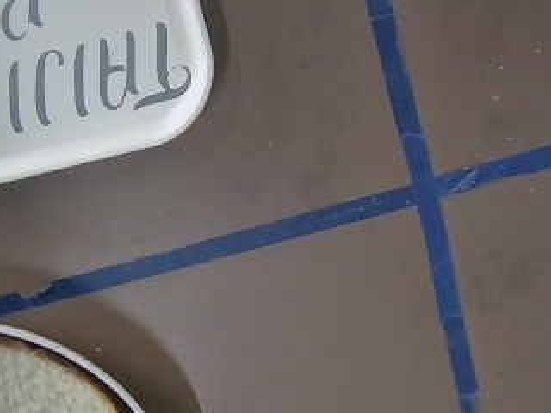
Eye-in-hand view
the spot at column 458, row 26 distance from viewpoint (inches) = 13
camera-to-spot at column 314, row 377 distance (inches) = 15
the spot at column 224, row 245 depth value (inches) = 14
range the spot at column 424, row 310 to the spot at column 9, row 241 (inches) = 8
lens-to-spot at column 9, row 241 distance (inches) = 14
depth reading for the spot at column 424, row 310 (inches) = 14
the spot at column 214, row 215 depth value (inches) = 14
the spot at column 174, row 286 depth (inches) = 14
